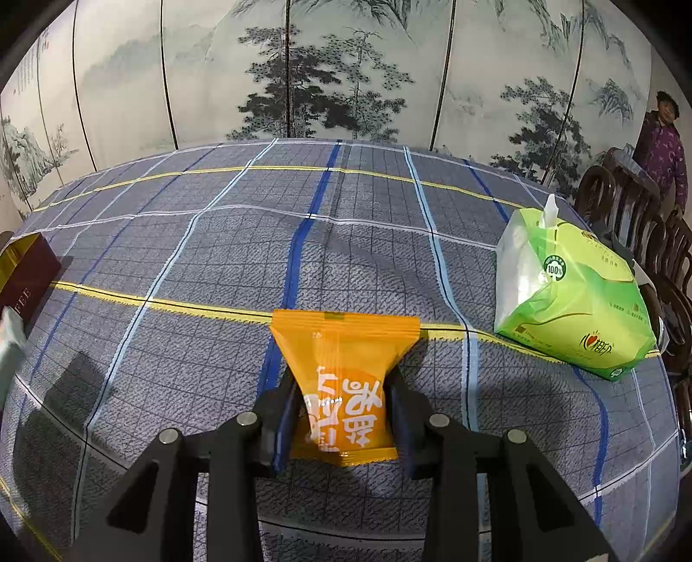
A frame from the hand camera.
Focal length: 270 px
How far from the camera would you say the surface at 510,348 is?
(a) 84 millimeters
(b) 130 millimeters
(b) 130 millimeters
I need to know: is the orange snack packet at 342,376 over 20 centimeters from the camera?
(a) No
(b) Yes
(a) No
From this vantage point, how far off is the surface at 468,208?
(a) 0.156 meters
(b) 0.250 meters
(b) 0.250 meters
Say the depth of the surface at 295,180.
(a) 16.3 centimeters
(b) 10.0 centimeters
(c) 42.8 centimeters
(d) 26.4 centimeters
(d) 26.4 centimeters
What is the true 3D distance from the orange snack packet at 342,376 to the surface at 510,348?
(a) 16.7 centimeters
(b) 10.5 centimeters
(b) 10.5 centimeters
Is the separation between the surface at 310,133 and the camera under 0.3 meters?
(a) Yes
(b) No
(b) No
